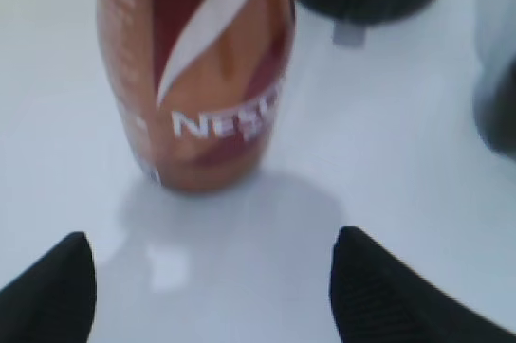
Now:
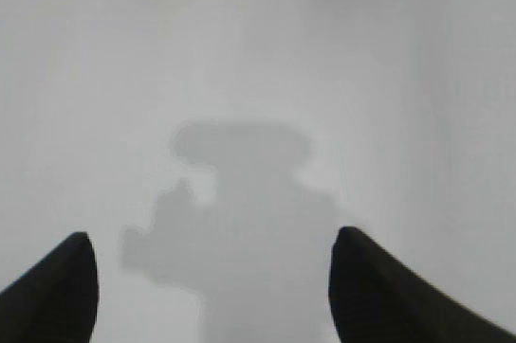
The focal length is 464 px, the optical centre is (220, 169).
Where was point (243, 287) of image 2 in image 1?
out of view
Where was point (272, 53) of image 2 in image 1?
out of view
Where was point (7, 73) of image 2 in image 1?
out of view
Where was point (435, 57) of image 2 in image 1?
out of view
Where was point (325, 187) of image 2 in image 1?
out of view
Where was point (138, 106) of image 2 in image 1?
out of view
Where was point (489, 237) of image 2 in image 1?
out of view
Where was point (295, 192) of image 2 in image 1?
out of view
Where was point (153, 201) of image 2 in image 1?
out of view
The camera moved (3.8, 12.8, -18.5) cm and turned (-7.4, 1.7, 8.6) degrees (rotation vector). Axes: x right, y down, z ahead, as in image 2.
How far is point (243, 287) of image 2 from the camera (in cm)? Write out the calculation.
Match in image 1: out of view, so can't triangulate
Depth ≈ 27.5 cm
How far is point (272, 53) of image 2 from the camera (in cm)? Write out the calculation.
Match in image 1: out of view, so can't triangulate
Depth ≈ 32.2 cm
